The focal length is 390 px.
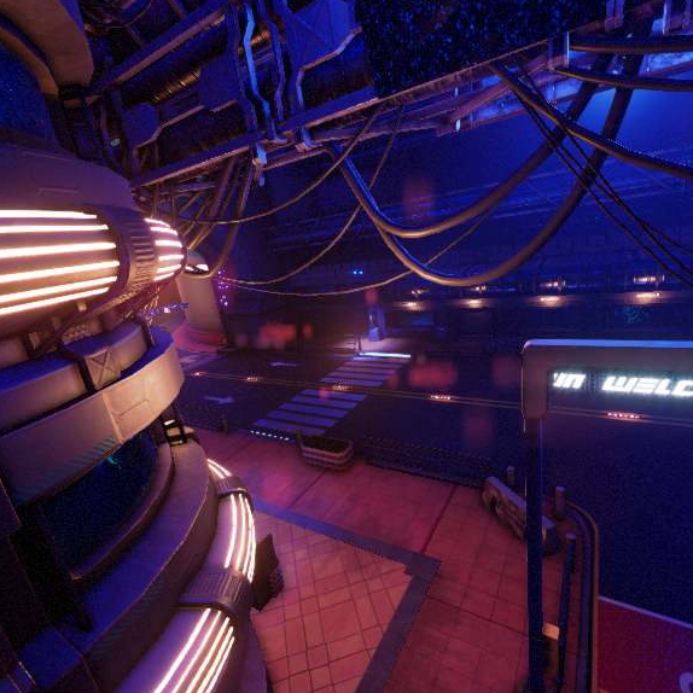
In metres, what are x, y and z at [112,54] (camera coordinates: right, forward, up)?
(-5.81, 9.67, 7.24)

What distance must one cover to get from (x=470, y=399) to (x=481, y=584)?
11.4 meters

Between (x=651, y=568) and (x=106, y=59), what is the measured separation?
17.7 metres

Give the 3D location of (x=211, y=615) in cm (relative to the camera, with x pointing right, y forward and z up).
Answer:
(-166, 470, -331)

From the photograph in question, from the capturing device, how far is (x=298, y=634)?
914 centimetres

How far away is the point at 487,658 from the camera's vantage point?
806 centimetres

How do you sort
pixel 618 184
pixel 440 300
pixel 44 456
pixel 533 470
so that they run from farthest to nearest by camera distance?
pixel 440 300 → pixel 618 184 → pixel 533 470 → pixel 44 456

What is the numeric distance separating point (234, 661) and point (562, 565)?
27.2 ft

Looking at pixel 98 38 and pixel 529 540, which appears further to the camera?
pixel 98 38

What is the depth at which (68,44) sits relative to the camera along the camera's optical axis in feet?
16.1

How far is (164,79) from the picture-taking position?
8.44 m

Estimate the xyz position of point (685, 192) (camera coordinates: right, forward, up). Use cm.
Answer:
(1807, 2085, 820)

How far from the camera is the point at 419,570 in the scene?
10.3 meters

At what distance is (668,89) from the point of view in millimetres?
4589

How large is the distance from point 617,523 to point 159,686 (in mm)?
12273

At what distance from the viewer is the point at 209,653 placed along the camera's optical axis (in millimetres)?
4357

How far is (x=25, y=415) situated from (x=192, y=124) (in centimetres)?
746

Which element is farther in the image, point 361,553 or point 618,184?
point 618,184

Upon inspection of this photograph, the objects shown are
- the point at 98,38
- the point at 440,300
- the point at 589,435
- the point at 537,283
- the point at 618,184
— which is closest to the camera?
the point at 98,38

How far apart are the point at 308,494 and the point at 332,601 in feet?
15.2

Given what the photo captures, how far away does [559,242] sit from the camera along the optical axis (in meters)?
24.7

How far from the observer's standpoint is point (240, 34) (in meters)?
6.84

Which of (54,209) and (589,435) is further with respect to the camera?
(589,435)
